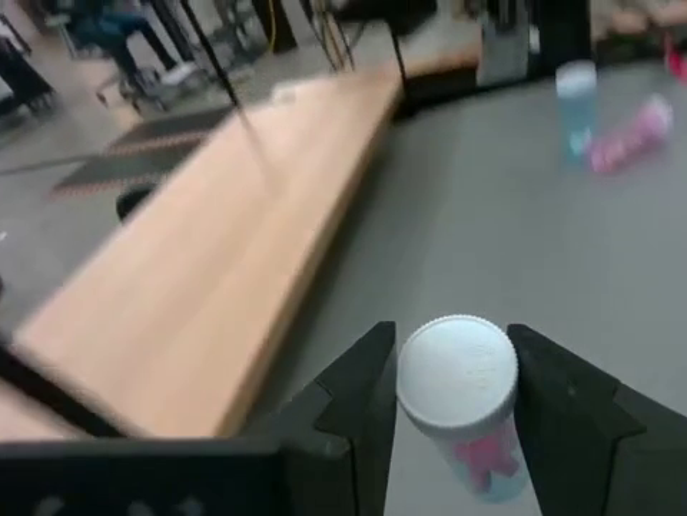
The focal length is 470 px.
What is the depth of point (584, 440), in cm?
6.8
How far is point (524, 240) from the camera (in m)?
0.30
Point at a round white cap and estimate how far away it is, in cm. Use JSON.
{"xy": [458, 380], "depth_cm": 9.1}
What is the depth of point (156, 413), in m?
0.22
